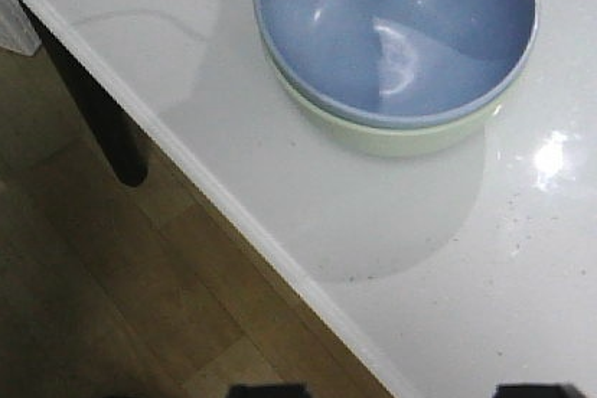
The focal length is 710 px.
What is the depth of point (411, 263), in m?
0.360
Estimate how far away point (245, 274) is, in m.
1.186
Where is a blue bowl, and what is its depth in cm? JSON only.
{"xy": [408, 43], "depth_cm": 39.1}
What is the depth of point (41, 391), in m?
1.107
